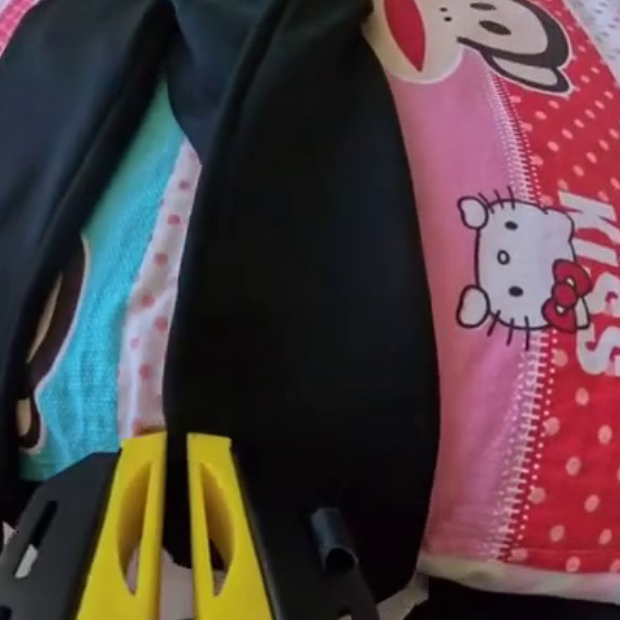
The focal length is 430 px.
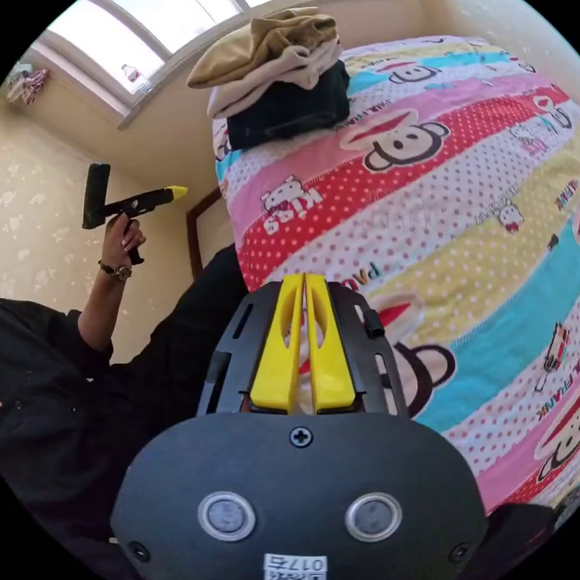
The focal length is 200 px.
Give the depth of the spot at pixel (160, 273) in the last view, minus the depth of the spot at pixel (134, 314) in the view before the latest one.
71.7 cm

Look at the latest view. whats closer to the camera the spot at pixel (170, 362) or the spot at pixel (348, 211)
The spot at pixel (348, 211)

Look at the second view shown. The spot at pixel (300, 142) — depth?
31.7 cm

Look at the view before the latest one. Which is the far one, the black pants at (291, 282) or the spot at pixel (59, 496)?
The black pants at (291, 282)

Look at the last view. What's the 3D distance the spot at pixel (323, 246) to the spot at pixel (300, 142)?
23.6 cm

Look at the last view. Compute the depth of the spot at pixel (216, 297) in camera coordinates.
31.1 cm

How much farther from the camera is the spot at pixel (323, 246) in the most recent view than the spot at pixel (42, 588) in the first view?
18.9 cm

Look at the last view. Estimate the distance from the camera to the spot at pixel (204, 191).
119.7 cm

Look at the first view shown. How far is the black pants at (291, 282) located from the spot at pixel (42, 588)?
15.2 cm

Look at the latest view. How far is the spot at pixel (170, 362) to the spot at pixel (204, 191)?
125.9 cm

